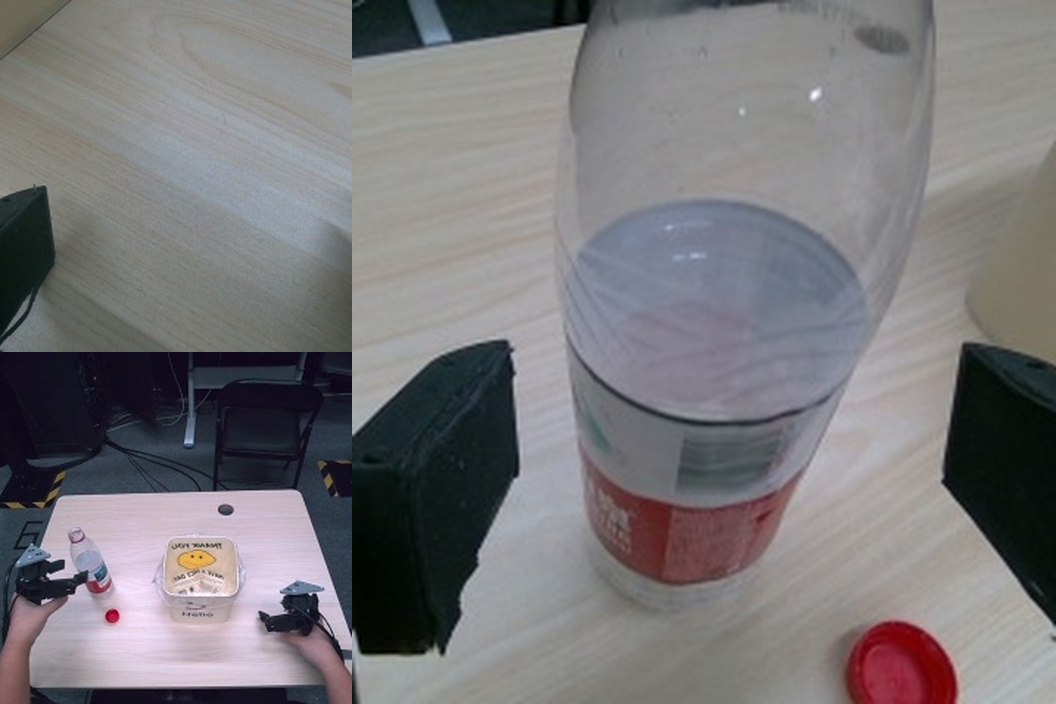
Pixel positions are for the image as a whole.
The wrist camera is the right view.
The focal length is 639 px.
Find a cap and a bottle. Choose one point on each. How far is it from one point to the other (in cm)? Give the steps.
Cap: at (902, 664), depth ≈ 20.9 cm
Bottle: at (726, 309), depth ≈ 10.6 cm
Difference across the image ≈ 12.8 cm
Depth difference = 20.9 - 10.6 = 10.3 cm
Distance = √(difference across the image² + depth difference²) = √(12.8² + 10.3²) = 16.4 cm
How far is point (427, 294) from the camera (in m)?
0.290
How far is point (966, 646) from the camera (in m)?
0.218
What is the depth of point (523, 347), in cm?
27.7
